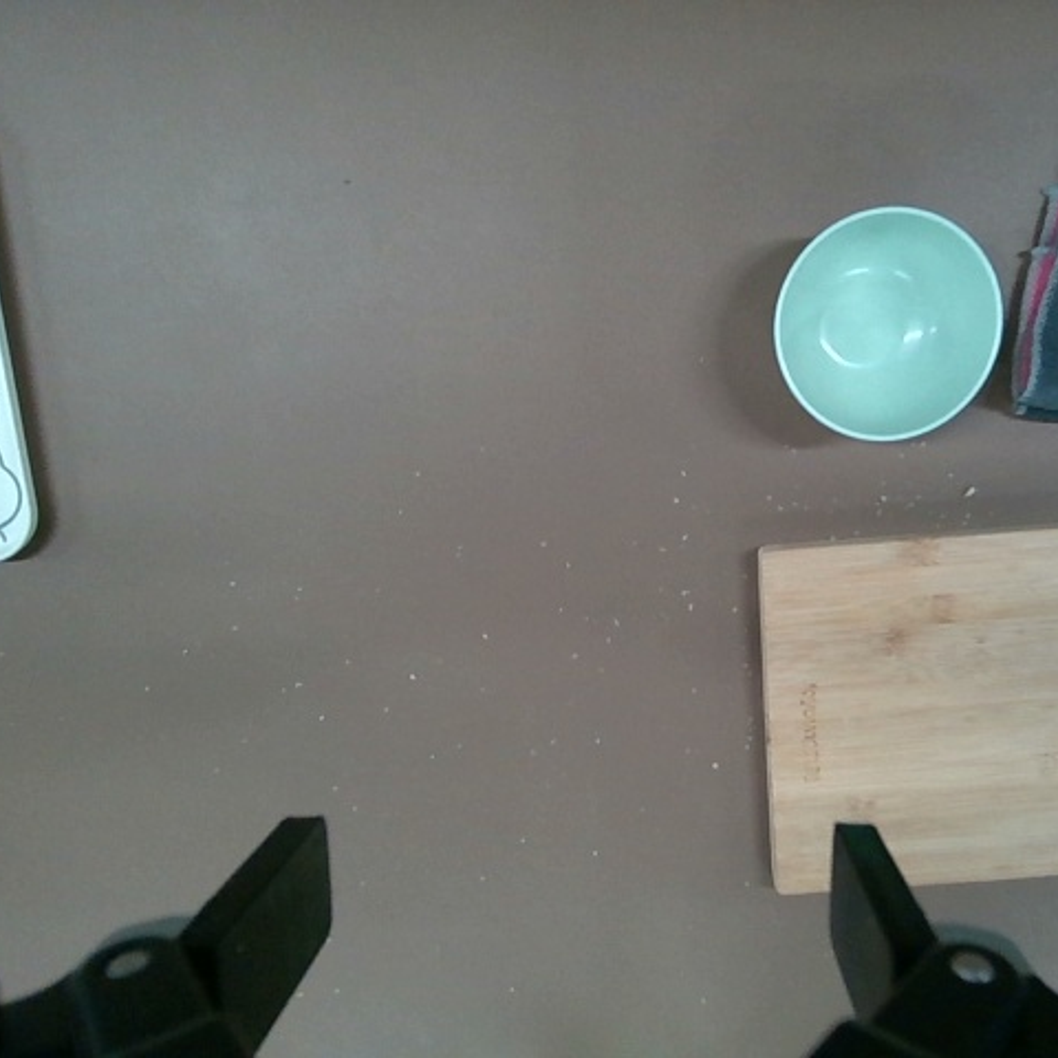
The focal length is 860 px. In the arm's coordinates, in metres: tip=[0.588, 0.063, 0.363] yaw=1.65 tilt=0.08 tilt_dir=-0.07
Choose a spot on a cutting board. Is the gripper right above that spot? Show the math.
Cutting board: at (944, 673)
Spot straight below the gripper: (628, 513)
Error right in the picture ≈ 0.195 m
Error up in the picture ≈ -0.102 m
Picture right, in the arm's axes = (cos(yaw), sin(yaw)) = (cos(1.65), sin(1.65)) = (-0.079, 0.997)
Picture up, in the arm's axes = (-sin(yaw), cos(yaw)) = (-0.997, -0.079)
Move = error right · picture right + error up · picture up = 0.195 · (-0.079, 0.997) + (-0.102) · (-0.997, -0.079) = (0.086, 0.202) m
New position = tip + move = (0.588, 0.063) + (0.086, 0.202) = (0.674, 0.265) m
Distance to move = √(0.086² + 0.202²) = 0.220 m
Lined up (within 0.02 m)? 0.220 ≥ 0.02, so no
